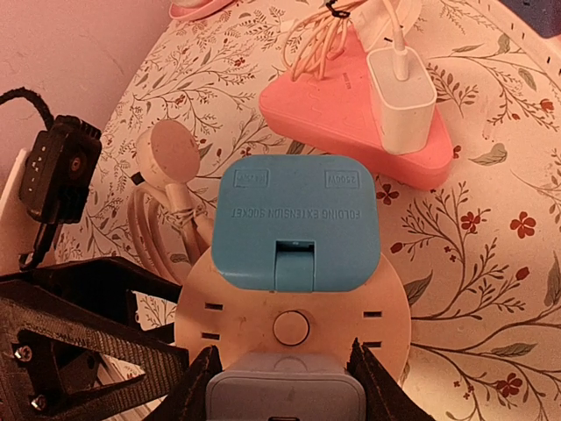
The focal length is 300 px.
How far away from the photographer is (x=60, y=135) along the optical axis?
109 millimetres

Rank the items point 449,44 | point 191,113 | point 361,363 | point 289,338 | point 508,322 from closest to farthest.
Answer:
1. point 361,363
2. point 289,338
3. point 508,322
4. point 449,44
5. point 191,113

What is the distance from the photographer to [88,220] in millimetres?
373

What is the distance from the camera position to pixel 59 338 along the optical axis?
0.250ft

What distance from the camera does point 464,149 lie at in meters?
0.170

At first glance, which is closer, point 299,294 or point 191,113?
point 299,294

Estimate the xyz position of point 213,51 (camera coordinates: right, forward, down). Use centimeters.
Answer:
(-8.8, 34.2, -20.3)

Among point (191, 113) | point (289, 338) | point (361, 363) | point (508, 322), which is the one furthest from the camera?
point (191, 113)

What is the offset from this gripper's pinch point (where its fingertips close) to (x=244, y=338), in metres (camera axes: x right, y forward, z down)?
(-0.016, 0.016, -0.001)

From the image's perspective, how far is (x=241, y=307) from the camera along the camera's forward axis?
0.373 feet

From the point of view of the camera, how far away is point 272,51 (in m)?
0.286

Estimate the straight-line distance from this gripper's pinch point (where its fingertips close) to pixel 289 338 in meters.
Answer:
0.013

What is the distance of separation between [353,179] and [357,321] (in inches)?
2.18

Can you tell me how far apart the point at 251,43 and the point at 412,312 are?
0.315 metres

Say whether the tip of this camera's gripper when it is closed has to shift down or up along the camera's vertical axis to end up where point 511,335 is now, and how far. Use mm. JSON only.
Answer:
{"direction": "down", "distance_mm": 20}

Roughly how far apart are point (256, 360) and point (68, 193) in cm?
12.2

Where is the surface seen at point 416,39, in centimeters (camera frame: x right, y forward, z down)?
(11.5, 20.9, -14.4)

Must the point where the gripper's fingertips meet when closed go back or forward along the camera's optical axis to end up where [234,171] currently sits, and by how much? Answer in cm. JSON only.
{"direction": "forward", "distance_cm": 2.9}

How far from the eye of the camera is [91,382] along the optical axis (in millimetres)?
125

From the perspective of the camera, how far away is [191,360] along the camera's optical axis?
0.110 meters

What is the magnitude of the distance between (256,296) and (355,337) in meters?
0.042

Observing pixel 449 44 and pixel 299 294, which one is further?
pixel 449 44

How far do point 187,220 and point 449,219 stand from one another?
15.2cm

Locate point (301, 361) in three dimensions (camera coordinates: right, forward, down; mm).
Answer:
(6, 84, 47)

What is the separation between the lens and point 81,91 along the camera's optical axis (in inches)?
16.89

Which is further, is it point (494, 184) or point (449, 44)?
point (449, 44)

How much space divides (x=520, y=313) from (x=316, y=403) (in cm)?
14.4
